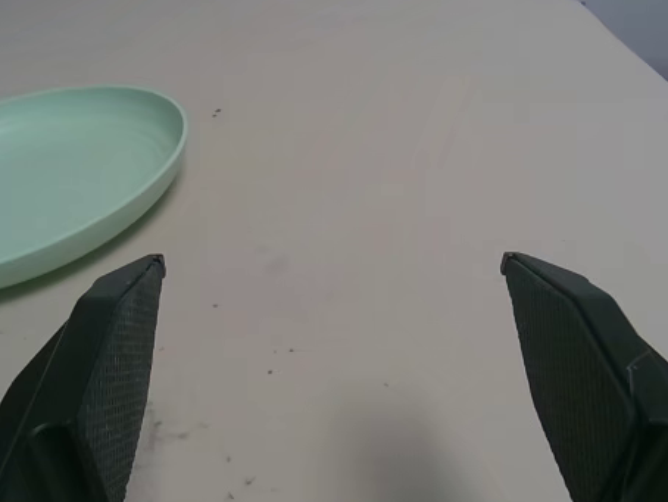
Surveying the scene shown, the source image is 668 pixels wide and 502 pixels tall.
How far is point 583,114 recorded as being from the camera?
0.32 m

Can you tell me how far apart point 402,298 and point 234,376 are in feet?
0.23

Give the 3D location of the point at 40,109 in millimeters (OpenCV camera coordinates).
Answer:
(-192, -92, 362)

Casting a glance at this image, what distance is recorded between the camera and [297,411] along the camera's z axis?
187 mm

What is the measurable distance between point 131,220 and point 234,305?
0.07 m

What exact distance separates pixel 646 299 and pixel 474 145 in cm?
11.9

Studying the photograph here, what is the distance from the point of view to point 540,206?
26.0cm

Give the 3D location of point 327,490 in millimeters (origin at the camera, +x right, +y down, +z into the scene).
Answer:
(-2, 68, 166)

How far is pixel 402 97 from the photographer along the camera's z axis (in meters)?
0.35

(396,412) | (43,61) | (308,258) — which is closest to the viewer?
(396,412)

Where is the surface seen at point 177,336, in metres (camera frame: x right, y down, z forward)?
(-0.059, 0.032, 0.215)

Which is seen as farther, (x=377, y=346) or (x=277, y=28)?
(x=277, y=28)

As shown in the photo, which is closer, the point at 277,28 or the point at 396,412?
the point at 396,412

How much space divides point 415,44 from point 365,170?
16.2 centimetres

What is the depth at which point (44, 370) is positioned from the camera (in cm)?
8.5

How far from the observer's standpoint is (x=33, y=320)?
0.739ft

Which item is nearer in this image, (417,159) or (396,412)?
(396,412)

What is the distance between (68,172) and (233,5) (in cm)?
29.1

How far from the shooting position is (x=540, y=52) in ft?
1.26

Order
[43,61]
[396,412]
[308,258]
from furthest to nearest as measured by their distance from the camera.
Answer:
[43,61]
[308,258]
[396,412]

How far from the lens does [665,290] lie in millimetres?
220

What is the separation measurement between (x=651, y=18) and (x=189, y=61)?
0.72m

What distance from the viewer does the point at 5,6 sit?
574 mm
